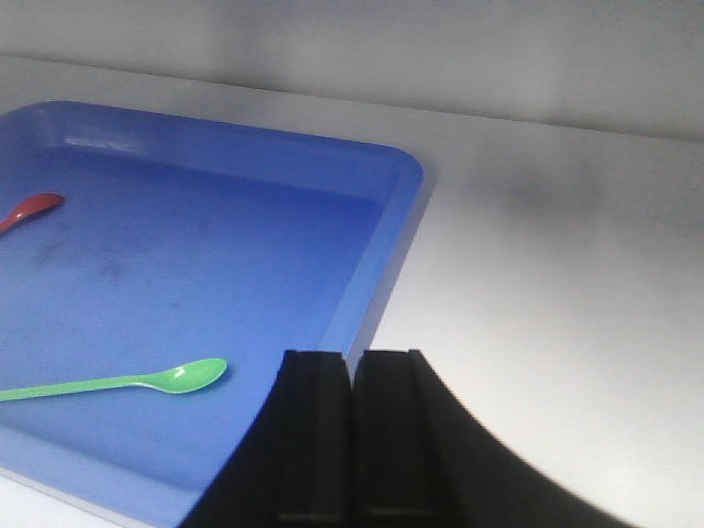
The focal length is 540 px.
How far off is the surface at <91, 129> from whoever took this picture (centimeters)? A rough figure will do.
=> 42 cm
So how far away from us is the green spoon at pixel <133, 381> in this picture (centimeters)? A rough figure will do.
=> 25 cm
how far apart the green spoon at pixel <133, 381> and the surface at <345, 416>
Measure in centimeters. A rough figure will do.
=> 18 cm
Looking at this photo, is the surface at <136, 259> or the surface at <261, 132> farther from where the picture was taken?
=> the surface at <261, 132>
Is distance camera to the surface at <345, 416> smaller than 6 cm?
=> no
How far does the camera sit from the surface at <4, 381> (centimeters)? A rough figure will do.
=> 26 cm
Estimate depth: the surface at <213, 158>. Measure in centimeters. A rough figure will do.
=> 40 cm
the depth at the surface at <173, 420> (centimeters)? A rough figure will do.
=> 24 cm
